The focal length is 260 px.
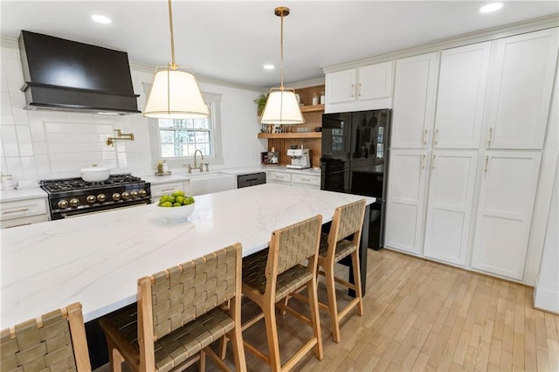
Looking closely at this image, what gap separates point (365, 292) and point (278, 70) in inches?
117

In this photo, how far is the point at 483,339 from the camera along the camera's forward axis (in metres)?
1.83

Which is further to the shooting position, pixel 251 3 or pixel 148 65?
pixel 148 65

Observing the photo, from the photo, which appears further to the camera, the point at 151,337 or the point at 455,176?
the point at 455,176

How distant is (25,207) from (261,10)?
2556 mm

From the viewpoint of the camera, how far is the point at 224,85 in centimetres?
426

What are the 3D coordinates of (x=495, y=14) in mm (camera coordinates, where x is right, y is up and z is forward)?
(1715, 1362, 2094)

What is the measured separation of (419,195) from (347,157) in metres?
0.93

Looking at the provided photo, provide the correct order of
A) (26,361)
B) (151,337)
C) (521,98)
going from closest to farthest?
1. (26,361)
2. (151,337)
3. (521,98)

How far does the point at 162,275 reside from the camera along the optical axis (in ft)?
2.84

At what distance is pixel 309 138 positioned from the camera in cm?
455

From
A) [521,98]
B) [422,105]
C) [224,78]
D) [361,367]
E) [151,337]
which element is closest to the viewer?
[151,337]

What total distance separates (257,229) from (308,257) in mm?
351

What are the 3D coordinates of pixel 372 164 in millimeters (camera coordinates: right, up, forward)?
(1108, 255, 3145)

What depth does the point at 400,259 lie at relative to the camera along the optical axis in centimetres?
305

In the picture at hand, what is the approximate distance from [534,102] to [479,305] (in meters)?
1.80

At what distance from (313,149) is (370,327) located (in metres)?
3.04

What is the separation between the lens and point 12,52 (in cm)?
250

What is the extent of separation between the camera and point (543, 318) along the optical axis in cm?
205

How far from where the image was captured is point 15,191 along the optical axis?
7.99 ft

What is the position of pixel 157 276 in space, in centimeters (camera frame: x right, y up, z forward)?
(-40, -29, 86)

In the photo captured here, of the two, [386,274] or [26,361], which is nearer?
[26,361]

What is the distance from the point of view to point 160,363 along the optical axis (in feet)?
3.20
